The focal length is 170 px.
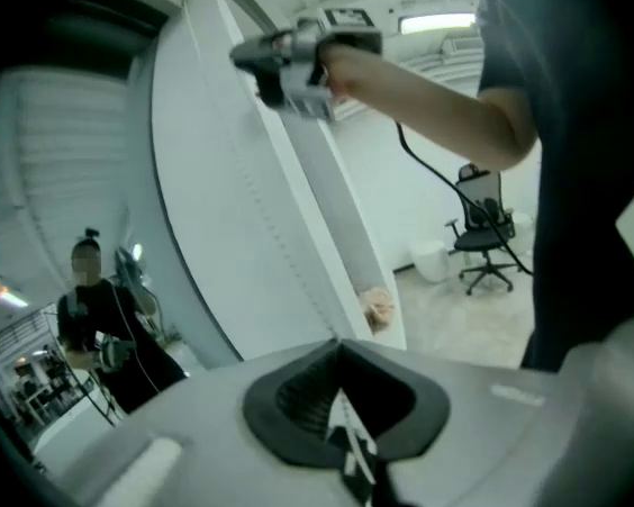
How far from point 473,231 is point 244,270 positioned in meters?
2.108

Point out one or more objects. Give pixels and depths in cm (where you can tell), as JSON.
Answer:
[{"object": "office chair", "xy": [482, 236], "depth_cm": 117.2}, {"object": "chain", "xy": [277, 236]}]

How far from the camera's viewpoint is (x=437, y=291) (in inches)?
61.32

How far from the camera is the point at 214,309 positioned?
397mm

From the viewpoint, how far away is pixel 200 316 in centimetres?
43.2

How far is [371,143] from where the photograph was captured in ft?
6.909

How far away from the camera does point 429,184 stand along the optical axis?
2013 mm

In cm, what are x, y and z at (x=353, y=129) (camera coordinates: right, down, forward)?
(50.1, -182.1, 212.8)

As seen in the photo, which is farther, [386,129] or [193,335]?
[386,129]

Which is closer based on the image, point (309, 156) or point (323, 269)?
point (323, 269)

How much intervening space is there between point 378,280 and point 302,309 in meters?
0.904

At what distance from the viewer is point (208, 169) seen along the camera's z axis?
0.959 ft

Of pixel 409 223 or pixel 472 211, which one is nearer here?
pixel 472 211

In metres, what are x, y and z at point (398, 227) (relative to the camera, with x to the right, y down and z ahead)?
(1.191, -0.388, 2.298)

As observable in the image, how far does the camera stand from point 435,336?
106.1 cm

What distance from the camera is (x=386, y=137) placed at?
6.648 feet

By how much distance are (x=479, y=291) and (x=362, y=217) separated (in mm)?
1420

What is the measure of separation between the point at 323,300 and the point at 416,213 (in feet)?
8.075
